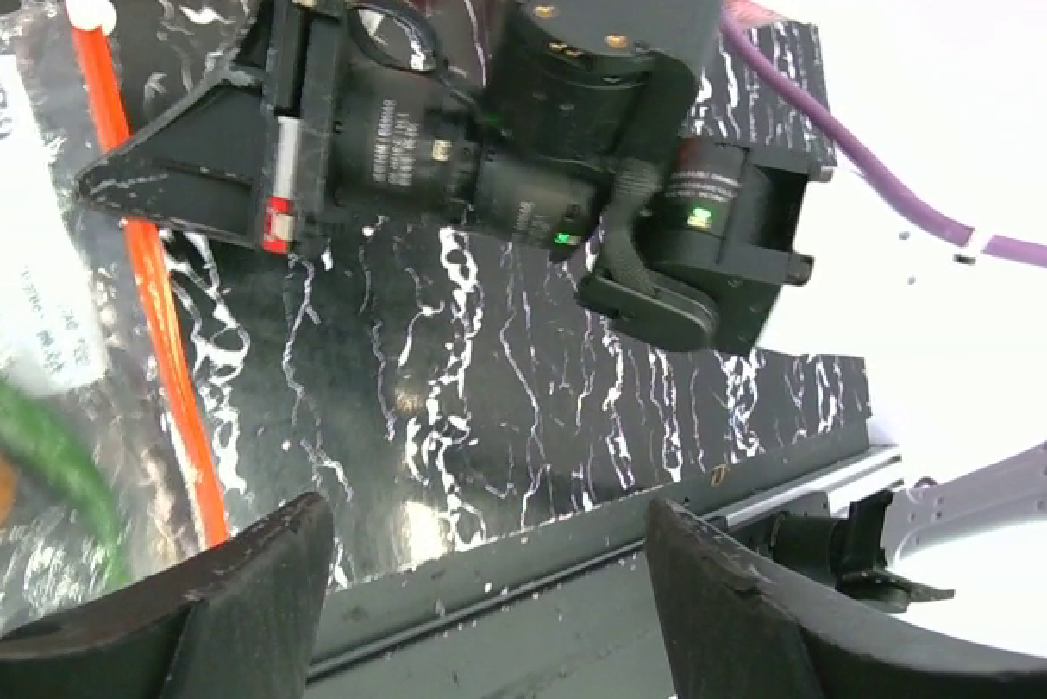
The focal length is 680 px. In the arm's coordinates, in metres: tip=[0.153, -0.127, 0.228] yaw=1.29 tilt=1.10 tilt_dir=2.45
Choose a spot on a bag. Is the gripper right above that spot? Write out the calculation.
Bag: at (16, 254)
Spot straight below the gripper: (207, 484)
Offset right in the image ≈ -0.083 m
Offset up in the image ≈ 0.097 m
Image right, in the arm's axes = (cos(yaw), sin(yaw)) = (cos(1.29), sin(1.29)) = (0.277, 0.961)
Image up, in the arm's axes = (-sin(yaw), cos(yaw)) = (-0.961, 0.277)
Move = offset right * image right + offset up * image up = -0.083 * (0.277, 0.961) + 0.097 * (-0.961, 0.277) = (-0.116, -0.053) m
Target = tip + move = (0.153, -0.127) + (-0.116, -0.053) = (0.037, -0.180) m
Distance to move = sqrt((-0.116)^2 + (-0.053)^2) = 0.128 m
Lined up (within 0.02 m)? 0.128 >= 0.02, so no
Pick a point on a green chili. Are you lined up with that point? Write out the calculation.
Green chili: at (50, 442)
Spot straight below the gripper: (207, 484)
Offset right in the image ≈ -0.065 m
Offset up in the image ≈ 0.018 m
Image right, in the arm's axes = (cos(yaw), sin(yaw)) = (cos(1.29), sin(1.29)) = (0.277, 0.961)
Image up, in the arm's axes = (-sin(yaw), cos(yaw)) = (-0.961, 0.277)
Move = offset right * image right + offset up * image up = -0.065 * (0.277, 0.961) + 0.018 * (-0.961, 0.277) = (-0.035, -0.057) m
Target = tip + move = (0.153, -0.127) + (-0.035, -0.057) = (0.118, -0.184) m
Distance to move = sqrt((-0.035)^2 + (-0.057)^2) = 0.067 m
Lined up (within 0.02 m)? 0.067 >= 0.02, so no
